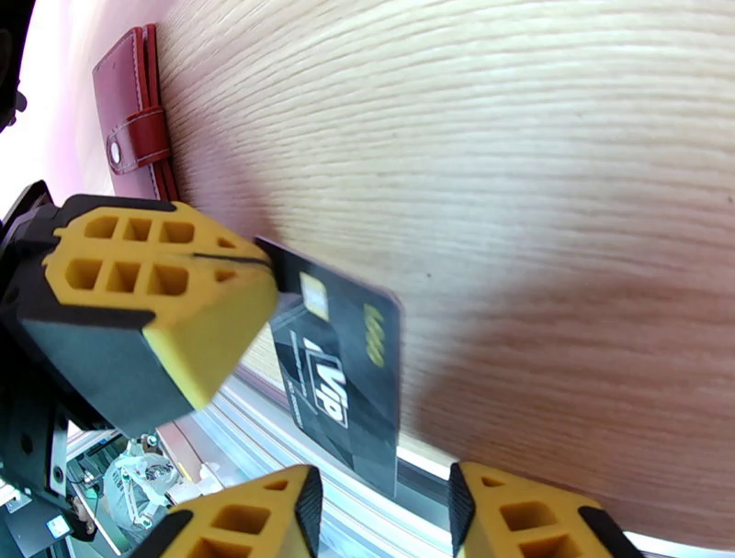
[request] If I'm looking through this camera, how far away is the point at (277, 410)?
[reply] 0.163 m, roughly.
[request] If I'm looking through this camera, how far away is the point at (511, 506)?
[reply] 0.067 m, roughly.
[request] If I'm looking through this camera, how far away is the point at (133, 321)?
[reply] 0.068 m, roughly.
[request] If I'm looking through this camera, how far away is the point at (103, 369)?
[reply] 0.070 m, roughly.
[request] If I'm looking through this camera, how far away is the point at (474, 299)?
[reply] 0.065 m, roughly.
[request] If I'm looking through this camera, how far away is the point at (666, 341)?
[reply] 0.043 m, roughly.
